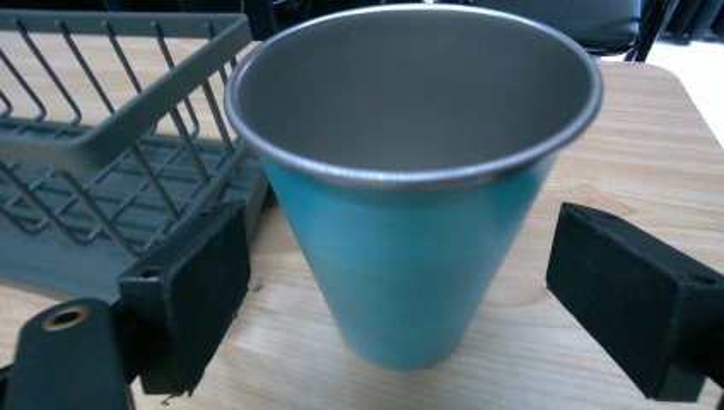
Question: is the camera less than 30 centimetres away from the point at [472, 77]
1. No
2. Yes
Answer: 2

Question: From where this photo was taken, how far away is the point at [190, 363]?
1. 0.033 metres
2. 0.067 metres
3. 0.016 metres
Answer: 2

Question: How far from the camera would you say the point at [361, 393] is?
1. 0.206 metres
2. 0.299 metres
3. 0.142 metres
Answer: 3

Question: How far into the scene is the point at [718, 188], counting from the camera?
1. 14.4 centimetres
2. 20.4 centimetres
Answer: 2

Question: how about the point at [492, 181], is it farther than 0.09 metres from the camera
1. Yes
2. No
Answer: 2

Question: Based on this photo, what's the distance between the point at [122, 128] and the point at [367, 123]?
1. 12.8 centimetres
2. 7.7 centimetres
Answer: 2

